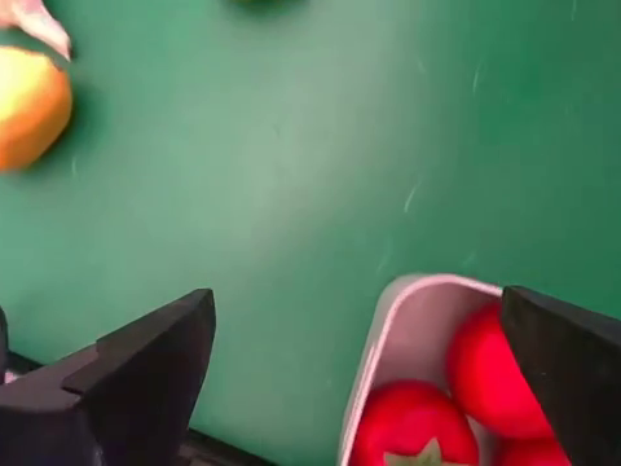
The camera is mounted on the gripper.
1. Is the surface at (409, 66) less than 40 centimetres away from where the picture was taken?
yes
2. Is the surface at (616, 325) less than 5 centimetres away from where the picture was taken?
no
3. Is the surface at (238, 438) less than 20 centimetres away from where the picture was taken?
no
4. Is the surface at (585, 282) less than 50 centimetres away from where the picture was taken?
yes
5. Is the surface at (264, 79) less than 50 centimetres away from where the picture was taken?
yes
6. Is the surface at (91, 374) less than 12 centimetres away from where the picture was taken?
yes
